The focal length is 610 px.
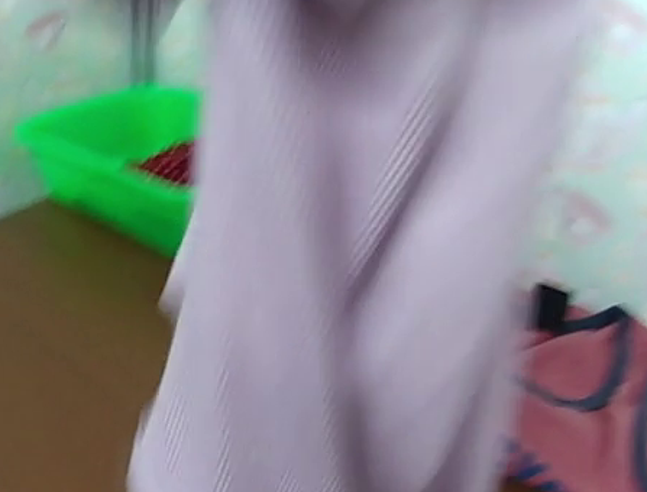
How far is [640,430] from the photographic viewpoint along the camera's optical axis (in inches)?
15.86

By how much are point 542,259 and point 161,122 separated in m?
0.55

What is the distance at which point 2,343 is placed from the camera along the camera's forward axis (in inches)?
17.78

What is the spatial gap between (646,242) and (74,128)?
709 mm

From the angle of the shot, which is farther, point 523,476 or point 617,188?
point 617,188

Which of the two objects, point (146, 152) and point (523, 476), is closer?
point (523, 476)

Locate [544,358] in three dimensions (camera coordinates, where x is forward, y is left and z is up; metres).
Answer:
(0.483, -0.191, -0.089)

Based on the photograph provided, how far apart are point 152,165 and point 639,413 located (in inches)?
23.24

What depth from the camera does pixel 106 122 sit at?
0.80 metres

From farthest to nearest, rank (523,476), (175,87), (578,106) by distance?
1. (175,87)
2. (578,106)
3. (523,476)

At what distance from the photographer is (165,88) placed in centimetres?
84.5

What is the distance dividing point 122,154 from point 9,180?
0.17 m

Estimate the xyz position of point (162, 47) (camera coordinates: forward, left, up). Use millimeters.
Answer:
(849, 227, 300)

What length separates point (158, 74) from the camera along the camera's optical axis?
34.37 inches

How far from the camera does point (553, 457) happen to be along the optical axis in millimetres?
385

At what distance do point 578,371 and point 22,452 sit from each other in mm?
437

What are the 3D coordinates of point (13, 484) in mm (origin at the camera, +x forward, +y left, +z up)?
(333, 196, -152)

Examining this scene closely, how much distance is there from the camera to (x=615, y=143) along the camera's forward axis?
53.1 cm

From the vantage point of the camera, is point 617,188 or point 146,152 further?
point 146,152

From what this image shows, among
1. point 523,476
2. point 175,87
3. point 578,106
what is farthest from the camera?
point 175,87

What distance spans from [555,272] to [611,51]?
0.24m

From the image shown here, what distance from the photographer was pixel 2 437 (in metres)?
0.36

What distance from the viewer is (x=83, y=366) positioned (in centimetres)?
44.1
